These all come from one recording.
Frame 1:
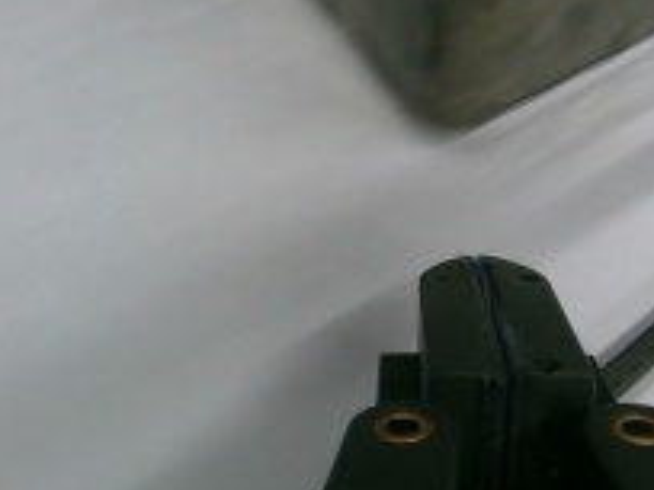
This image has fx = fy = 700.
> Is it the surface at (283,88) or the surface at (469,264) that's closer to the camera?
surface at (469,264)
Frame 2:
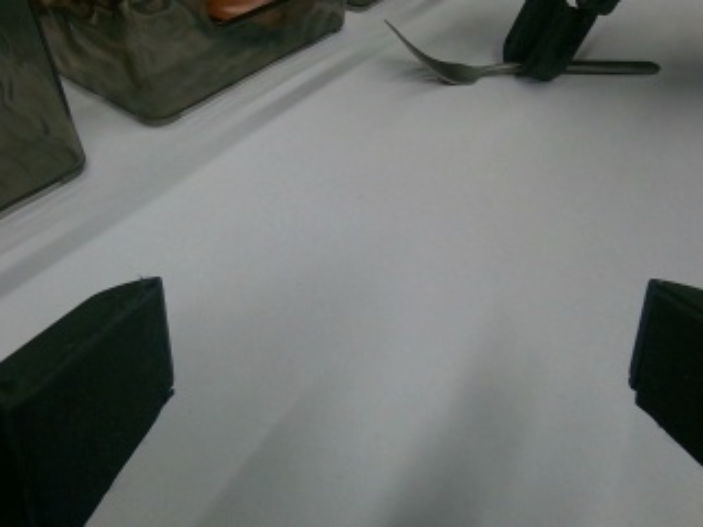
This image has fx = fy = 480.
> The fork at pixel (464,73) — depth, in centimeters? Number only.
26.8
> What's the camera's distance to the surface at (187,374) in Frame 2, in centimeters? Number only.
13.7
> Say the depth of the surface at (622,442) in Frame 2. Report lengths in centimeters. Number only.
13.9
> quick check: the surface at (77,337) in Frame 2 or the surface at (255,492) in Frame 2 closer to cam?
surface at (77,337) in Frame 2
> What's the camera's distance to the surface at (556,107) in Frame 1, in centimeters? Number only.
14.5
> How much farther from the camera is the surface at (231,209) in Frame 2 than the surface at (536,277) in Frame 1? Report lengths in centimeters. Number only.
9.0
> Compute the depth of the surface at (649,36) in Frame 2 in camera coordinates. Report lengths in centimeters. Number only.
34.3
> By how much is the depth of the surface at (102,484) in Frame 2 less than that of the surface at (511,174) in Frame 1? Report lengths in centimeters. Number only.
7.0
